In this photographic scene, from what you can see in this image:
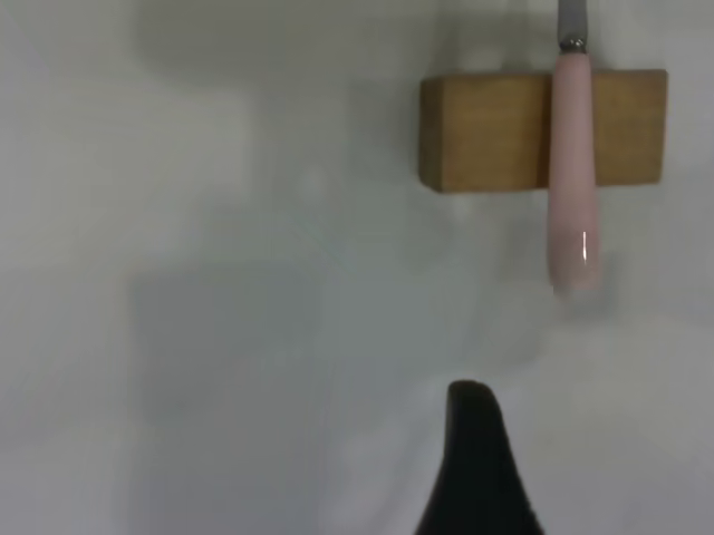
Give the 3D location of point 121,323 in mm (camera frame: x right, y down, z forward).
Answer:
(-77, 15, 217)

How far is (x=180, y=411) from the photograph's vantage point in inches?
8.89

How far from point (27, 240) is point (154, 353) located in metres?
0.051

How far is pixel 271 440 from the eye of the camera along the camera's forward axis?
0.232 meters

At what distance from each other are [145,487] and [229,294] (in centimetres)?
7.3

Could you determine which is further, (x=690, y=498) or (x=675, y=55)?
(x=690, y=498)

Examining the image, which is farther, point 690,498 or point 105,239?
point 690,498

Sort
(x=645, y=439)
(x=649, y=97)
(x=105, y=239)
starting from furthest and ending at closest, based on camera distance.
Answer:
(x=645, y=439) → (x=105, y=239) → (x=649, y=97)

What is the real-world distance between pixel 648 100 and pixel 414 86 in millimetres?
65

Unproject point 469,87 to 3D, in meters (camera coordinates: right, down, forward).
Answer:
(0.027, -0.049, 0.177)

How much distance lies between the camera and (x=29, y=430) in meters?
0.222

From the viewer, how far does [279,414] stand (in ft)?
0.753

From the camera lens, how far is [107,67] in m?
0.200

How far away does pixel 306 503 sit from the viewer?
238 millimetres

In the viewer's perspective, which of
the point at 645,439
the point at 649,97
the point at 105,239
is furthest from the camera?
the point at 645,439

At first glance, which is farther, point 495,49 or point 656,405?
point 656,405

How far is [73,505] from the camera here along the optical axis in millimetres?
230

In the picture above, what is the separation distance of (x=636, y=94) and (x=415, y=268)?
3.23 inches

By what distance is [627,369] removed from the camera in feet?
0.781

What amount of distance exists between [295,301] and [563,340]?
0.302 ft

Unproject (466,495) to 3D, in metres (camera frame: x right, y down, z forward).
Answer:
(0.013, 0.028, 0.087)

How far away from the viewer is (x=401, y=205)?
21.7 centimetres
